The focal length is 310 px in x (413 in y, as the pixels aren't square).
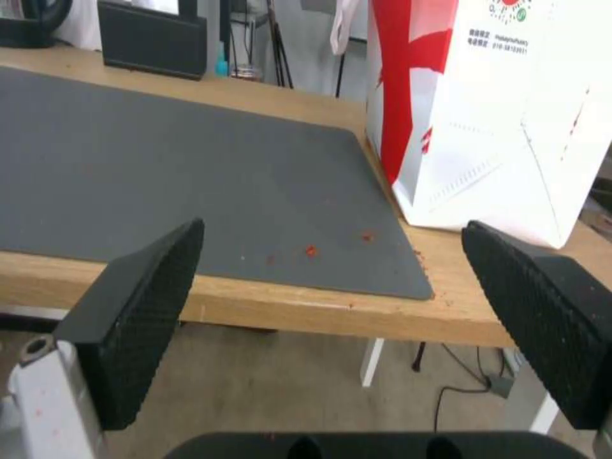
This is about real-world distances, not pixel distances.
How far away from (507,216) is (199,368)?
3.594 ft

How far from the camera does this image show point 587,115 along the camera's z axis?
1.022ft

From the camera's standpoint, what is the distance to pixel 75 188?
11.46 inches

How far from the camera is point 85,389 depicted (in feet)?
0.210

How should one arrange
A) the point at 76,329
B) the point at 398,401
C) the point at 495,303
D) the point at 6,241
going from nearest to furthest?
the point at 76,329, the point at 495,303, the point at 6,241, the point at 398,401

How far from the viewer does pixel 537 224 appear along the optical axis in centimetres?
35.1

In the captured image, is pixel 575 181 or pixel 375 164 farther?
pixel 375 164

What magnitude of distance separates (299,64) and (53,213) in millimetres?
3038

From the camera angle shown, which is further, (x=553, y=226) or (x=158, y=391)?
(x=158, y=391)

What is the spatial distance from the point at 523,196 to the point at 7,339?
4.705 ft

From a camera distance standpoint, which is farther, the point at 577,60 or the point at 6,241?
the point at 577,60

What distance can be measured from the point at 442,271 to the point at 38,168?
40.3 centimetres

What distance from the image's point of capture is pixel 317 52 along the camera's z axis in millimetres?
2998

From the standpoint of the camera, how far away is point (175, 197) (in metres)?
0.312

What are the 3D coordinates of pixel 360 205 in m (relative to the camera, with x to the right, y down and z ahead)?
(0.062, -0.023, 0.370)

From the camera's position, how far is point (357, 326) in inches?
9.54

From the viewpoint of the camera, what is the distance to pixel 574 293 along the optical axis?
0.076 metres

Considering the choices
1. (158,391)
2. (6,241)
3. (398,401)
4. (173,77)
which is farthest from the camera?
(398,401)

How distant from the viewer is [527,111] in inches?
12.20

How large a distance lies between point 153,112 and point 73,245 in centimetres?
30.1

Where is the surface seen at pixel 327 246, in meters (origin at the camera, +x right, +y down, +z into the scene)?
(0.017, 0.011, 0.292)

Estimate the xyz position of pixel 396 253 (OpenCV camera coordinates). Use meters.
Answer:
(0.086, 0.016, 0.302)

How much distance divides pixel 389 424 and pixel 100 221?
1134mm
